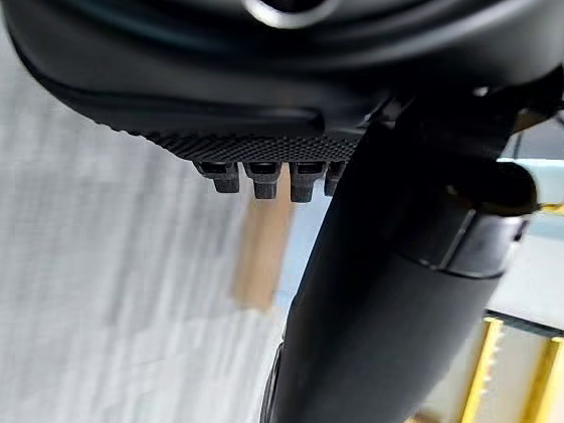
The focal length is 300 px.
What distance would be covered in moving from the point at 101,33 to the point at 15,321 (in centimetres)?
76.0

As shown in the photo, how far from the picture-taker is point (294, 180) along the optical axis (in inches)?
6.32

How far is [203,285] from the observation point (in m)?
1.005

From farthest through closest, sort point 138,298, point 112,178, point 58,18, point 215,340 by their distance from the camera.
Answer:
point 215,340 → point 138,298 → point 112,178 → point 58,18

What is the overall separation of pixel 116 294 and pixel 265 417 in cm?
80.1

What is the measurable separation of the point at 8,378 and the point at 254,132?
82.7 cm

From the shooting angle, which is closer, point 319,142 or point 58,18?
point 58,18

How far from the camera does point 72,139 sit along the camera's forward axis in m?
0.595

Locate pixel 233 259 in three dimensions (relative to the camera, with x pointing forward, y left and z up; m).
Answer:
(1.091, 0.174, -0.176)

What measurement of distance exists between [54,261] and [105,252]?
0.101 meters

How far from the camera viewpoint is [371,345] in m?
0.057

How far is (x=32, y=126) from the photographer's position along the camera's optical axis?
53.9 centimetres

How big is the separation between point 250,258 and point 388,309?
98.3 centimetres

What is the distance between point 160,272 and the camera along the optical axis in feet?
2.782

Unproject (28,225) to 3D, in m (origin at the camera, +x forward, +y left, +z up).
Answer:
(0.567, 0.466, -0.027)

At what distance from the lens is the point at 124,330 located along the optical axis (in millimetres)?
795

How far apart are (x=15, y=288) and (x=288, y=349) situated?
0.715 m

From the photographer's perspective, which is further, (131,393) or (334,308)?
(131,393)

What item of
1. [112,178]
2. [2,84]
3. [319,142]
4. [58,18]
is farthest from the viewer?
[112,178]

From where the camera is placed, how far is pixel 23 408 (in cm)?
62.6

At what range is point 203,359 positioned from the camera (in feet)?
3.603

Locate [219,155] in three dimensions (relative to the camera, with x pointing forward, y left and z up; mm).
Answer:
(97, 20, 18)

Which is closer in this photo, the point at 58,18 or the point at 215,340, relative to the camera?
the point at 58,18
